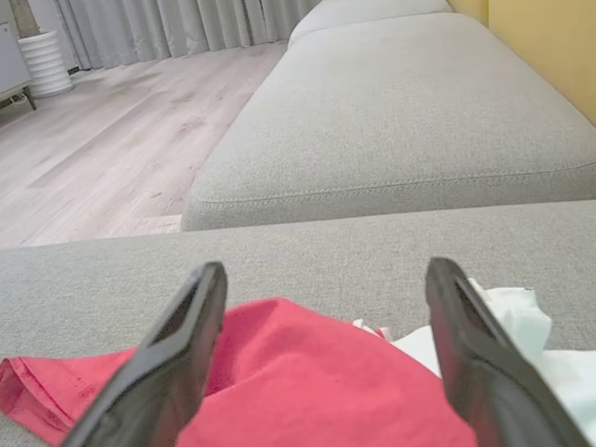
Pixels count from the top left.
As far as I can tell, point (36, 383) is 10.8 inches from the camera.
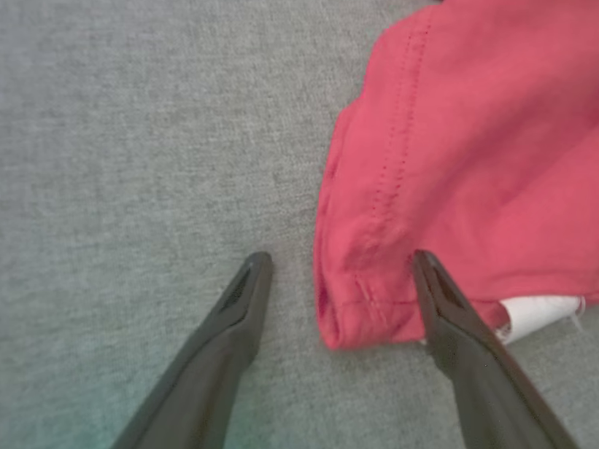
As far as I can tell, the small white tag @ (538, 314) is 3.8 inches from the camera.
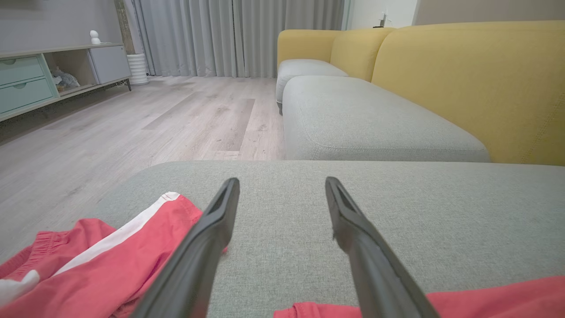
As far as I can tell, the wooden floor @ (133, 123) is 62.8 inches from the camera.
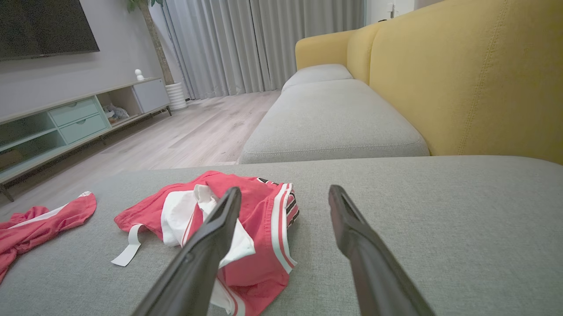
As far as I can tell, the yellow backrest @ (475, 79) is 17.9 inches from the camera.
